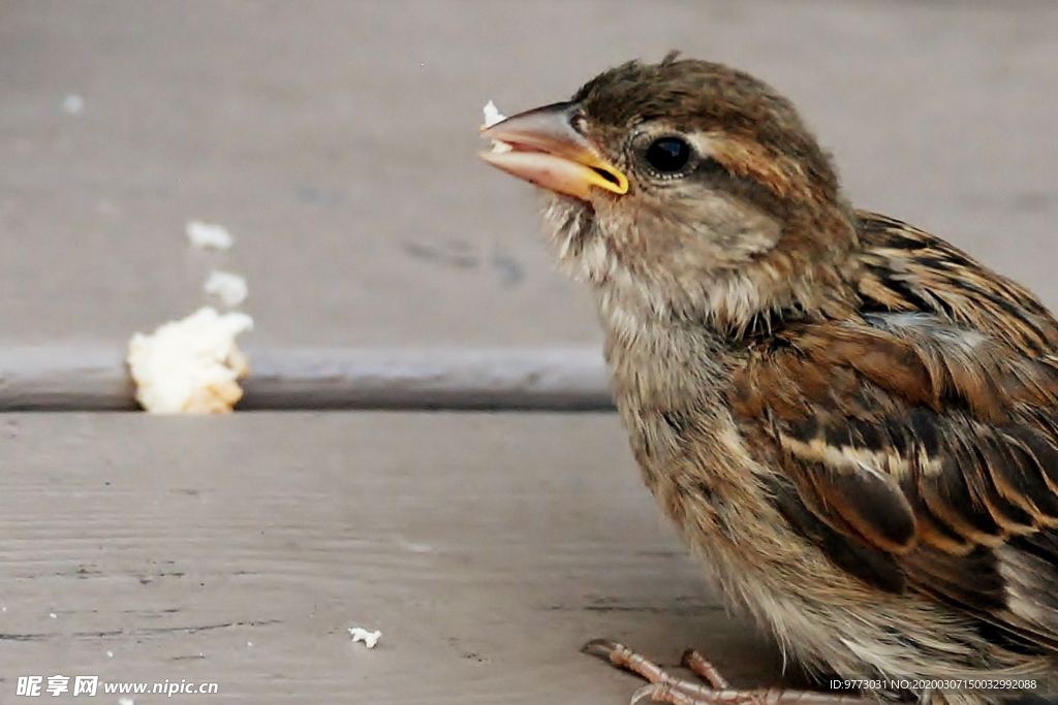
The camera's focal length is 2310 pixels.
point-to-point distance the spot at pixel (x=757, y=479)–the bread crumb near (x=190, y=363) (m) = 0.058
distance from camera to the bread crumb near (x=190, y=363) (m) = 0.211
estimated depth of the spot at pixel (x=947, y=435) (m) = 0.178
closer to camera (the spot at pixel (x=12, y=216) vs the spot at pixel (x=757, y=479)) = spot at pixel (x=757, y=479)
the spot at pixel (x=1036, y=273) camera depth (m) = 0.245
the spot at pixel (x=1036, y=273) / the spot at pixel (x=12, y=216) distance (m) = 0.108
